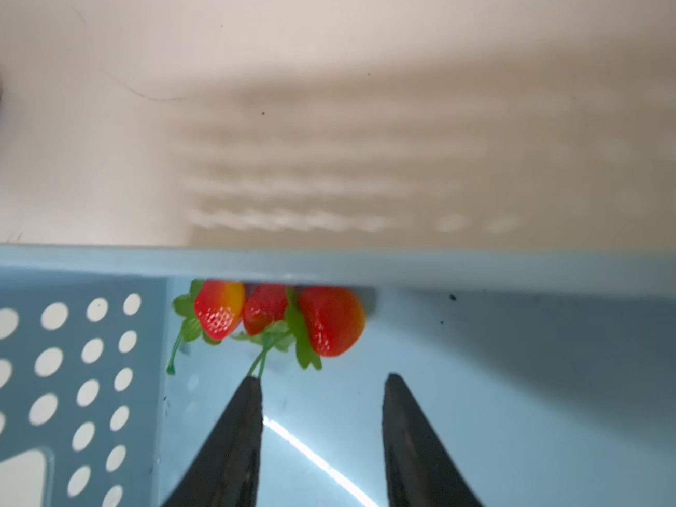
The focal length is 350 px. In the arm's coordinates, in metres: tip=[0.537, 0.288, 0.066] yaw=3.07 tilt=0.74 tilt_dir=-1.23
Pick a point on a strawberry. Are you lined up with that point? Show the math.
Strawberry: pixel (332, 311)
Going straight down, the gripper lands at: (350, 362)
Offset right in the picture: about -0.002 m
Offset up in the picture: about 0.020 m
Picture right, in the arm's axes = (cos(yaw), sin(yaw)) = (cos(3.07), sin(3.07)) = (-0.997, 0.072)
Picture up, in the arm's axes = (-sin(yaw), cos(yaw)) = (-0.072, -0.997)
Move = offset right * picture right + offset up * picture up = -0.002 * (-0.997, 0.072) + 0.020 * (-0.072, -0.997) = (0.001, -0.020) m
Target = tip + move = (0.537, 0.288) + (0.001, -0.020) = (0.538, 0.268) m
Length of the move = sqrt(0.001^2 + (-0.020)^2) = 0.02002 m
Lined up (within 0.02 m)? 0.02002 >= 0.02, so no
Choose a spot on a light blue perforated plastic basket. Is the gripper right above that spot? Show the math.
Light blue perforated plastic basket: pixel (605, 380)
Going straight down, the gripper lands at: (350, 362)
Offset right in the picture: about 0.084 m
Offset up in the picture: about 0.002 m
Picture right, in the arm's axes = (cos(yaw), sin(yaw)) = (cos(3.07), sin(3.07)) = (-0.997, 0.072)
Picture up, in the arm's axes = (-sin(yaw), cos(yaw)) = (-0.072, -0.997)
Move = offset right * picture right + offset up * picture up = 0.084 * (-0.997, 0.072) + 0.002 * (-0.072, -0.997) = (-0.084, 0.004) m
Target = tip + move = (0.537, 0.288) + (-0.084, 0.004) = (0.453, 0.292) m
Length of the move = sqrt((-0.084)^2 + 0.004^2) = 0.084 m
Lined up (within 0.02 m)? 0.084 >= 0.02, so no
